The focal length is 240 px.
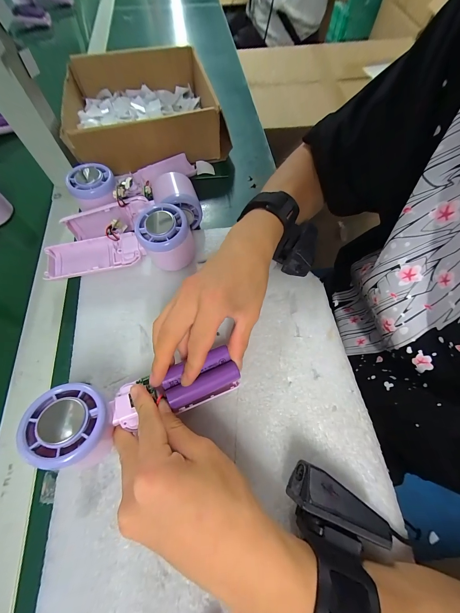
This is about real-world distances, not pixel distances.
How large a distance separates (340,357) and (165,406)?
17.8cm

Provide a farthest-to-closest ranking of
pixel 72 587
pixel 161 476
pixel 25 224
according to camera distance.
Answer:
1. pixel 25 224
2. pixel 72 587
3. pixel 161 476

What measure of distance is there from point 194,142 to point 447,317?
38.0 centimetres

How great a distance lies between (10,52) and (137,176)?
15.4 cm

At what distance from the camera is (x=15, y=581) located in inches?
7.58

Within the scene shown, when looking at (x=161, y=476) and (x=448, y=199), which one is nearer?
(x=161, y=476)

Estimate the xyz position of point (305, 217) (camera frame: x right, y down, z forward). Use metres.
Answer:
(0.097, -0.115, 0.311)

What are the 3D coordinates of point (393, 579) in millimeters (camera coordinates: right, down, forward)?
(107, 179, 158)

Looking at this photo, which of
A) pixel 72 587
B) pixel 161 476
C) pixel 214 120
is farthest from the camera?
pixel 214 120

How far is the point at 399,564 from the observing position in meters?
0.177

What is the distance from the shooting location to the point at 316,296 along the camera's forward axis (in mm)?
282

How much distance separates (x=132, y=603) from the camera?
17.4 centimetres

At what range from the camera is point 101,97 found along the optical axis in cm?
41.1

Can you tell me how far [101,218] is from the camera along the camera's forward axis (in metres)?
0.310

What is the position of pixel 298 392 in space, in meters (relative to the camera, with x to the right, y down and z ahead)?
(0.067, 0.084, 0.236)

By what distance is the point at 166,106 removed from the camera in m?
0.418

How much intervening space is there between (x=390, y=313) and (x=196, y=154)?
0.355 m

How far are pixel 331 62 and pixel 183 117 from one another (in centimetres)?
72.3

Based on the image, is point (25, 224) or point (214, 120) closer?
point (214, 120)

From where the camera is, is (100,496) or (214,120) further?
(214,120)

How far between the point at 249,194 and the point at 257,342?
0.233 meters

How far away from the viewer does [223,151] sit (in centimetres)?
37.8

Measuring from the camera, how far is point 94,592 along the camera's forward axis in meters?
0.176
